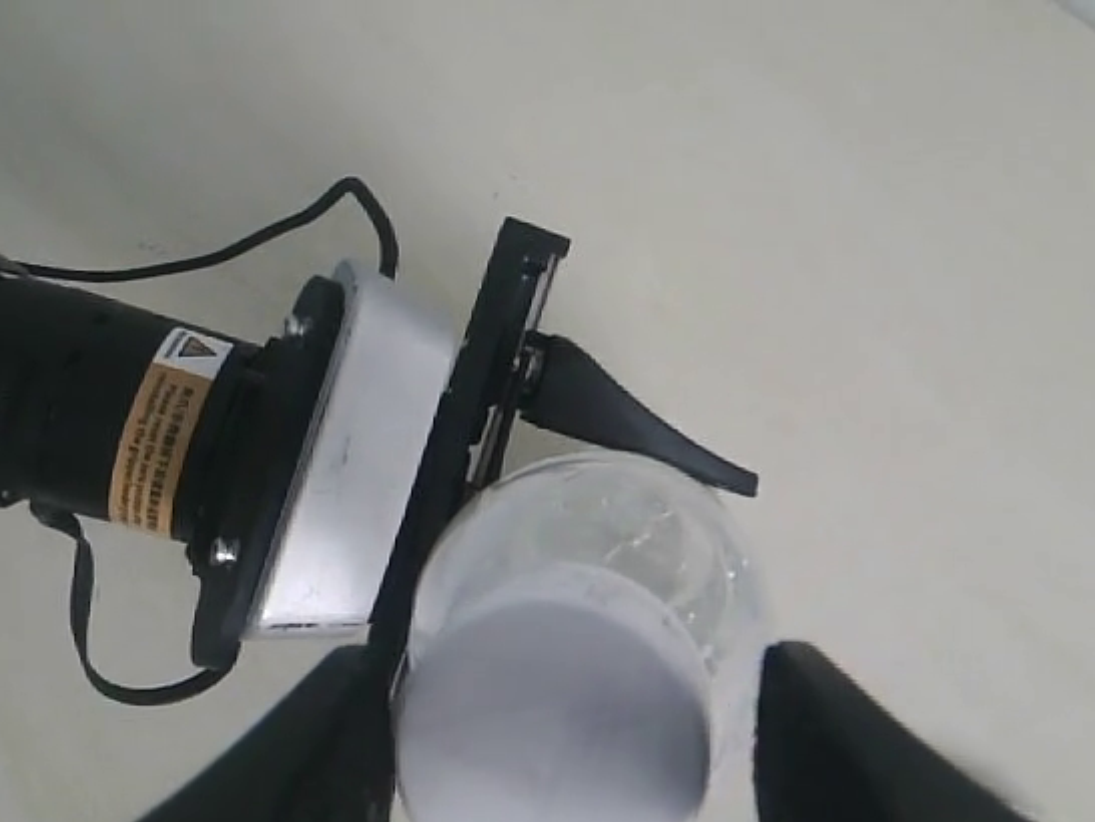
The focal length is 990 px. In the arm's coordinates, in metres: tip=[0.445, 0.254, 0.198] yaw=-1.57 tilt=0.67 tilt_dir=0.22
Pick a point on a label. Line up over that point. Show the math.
Label: pixel (175, 385)
Going straight down, the gripper lands at: (668, 734)
Error right in the image ≈ -0.113 m
Error up in the image ≈ 0.079 m
Image right, in the arm's axes = (cos(yaw), sin(yaw)) = (cos(-1.57), sin(-1.57)) = (0.001, -1.000)
Image up, in the arm's axes = (-sin(yaw), cos(yaw)) = (1.000, 0.001)
Move = error right × image right + error up × image up = -0.113 × (0.001, -1.000) + 0.079 × (1.000, 0.001) = (0.079, 0.113) m
New position = tip + move = (0.445, 0.254) + (0.079, 0.113) = (0.524, 0.367) m
Length of the move = √(0.079² + 0.113²) = 0.138 m
Already lined up (within 0.02 m)? 0.138 ≥ 0.02, so no
